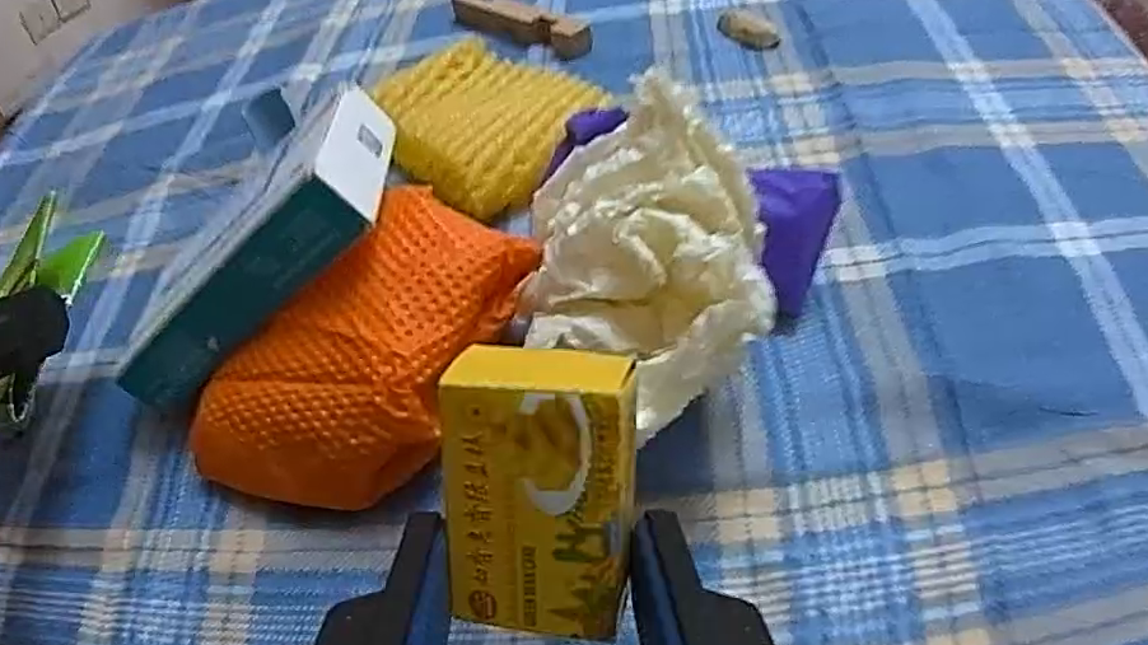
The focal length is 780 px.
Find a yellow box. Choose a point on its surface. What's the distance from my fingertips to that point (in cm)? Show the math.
Where the fingertips would meet: at (544, 552), depth ≈ 12.9 cm
Yellow box: at (537, 426), depth ≈ 10.7 cm
Forward = object depth - fingertip depth = 10.7 - 12.9 = -2.2 cm
Right of the fingertips ≈ -0.1 cm
Down from the fingertips ≈ -2.4 cm
Distance = √(forward² + right² + down²) = √((-2.2)² + (-0.1)² + (-2.4)²) = 3.3 cm
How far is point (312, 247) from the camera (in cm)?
16.4
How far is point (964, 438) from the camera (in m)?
0.151
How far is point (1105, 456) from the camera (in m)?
0.138
